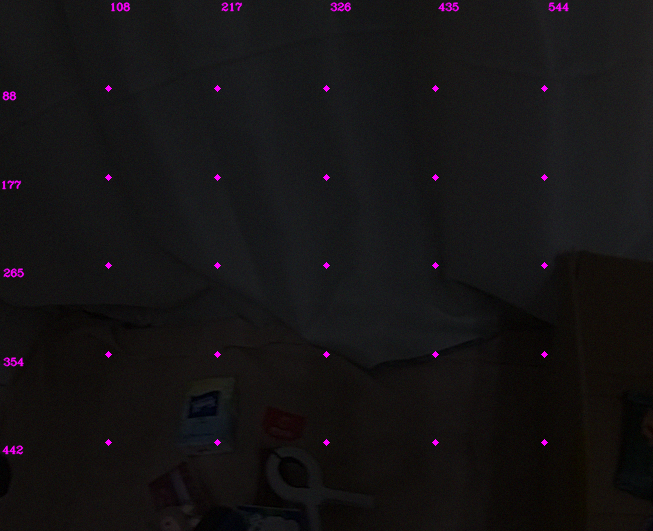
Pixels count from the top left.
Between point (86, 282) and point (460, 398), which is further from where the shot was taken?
Seen from the camera, of point (460, 398) and point (86, 282) the further one is point (86, 282).
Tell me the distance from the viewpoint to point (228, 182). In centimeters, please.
The depth of point (228, 182) is 38.5 centimetres.
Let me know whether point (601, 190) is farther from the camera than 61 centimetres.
no
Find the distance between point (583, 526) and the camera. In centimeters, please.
The estimated depth of point (583, 526) from the camera is 15.7 centimetres.
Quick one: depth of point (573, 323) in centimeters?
The range from the camera to point (573, 323) is 24.2 centimetres.
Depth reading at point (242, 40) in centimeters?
Point (242, 40) sits 31.3 centimetres from the camera.
